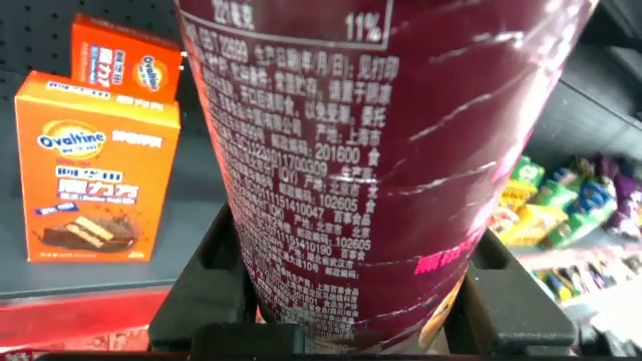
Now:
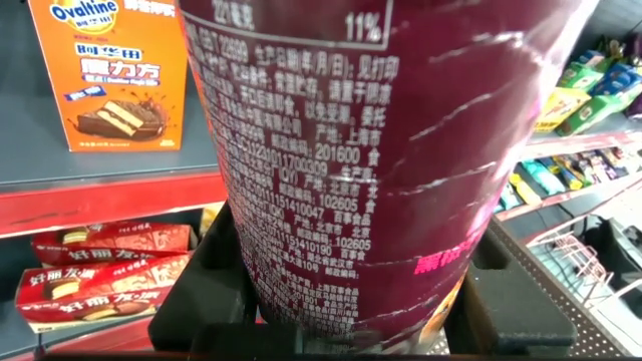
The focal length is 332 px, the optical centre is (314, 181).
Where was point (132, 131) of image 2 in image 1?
[101, 243]
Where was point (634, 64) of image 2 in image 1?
[605, 183]
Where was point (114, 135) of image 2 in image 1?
[80, 247]
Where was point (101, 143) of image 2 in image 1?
[65, 254]
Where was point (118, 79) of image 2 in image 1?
[94, 197]
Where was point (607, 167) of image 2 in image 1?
[594, 275]
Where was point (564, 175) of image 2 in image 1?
[552, 282]
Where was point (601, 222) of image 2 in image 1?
[596, 334]
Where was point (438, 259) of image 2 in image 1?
on the gripper
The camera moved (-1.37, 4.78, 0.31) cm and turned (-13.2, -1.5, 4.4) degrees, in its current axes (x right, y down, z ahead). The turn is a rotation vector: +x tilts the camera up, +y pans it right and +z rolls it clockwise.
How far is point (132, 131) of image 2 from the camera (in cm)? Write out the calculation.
Match in image 1: (101, 243)
Lens distortion: small
Corrected for the turn = (101, 243) rotated by (13.2, 1.5, -4.4) degrees = (120, 181)
Disparity in y = 181 - 131 = 50 px
Pixels from centre = 181 - 181 = 0 px
Depth = (focal length × move down - pixels from centre × move ahead) / disparity = (332 × 4.78 - 0 × 0.31) / 50 = (1586.96 - 0) / 50 = 1586.96 / 50 = 31.7 cm
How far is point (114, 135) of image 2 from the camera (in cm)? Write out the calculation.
Match in image 1: (80, 247)
Lens distortion: small
Corrected for the turn = (80, 247) rotated by (13.2, 1.5, -4.4) degrees = (101, 186)
Disparity in y = 186 - 135 = 51 px
Pixels from centre = 186 - 181 = 5 px
Depth = (focal length × move down - pixels from centre × move ahead) / disparity = (332 × 4.78 - 5 × 0.31) / 51 = (1586.96 - 1.55) / 51 = 1585.41 / 51 = 31.1 cm
